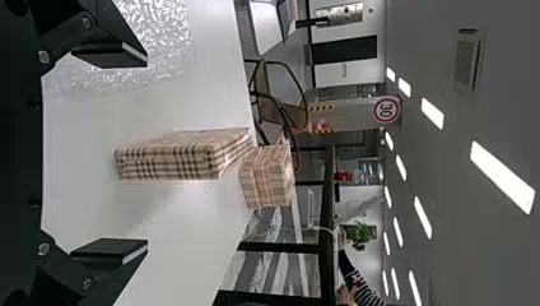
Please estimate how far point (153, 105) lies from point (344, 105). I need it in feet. 22
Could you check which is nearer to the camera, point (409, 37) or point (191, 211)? point (191, 211)
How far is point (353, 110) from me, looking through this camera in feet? 21
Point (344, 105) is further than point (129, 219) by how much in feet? 21
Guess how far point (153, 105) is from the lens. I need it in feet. 1
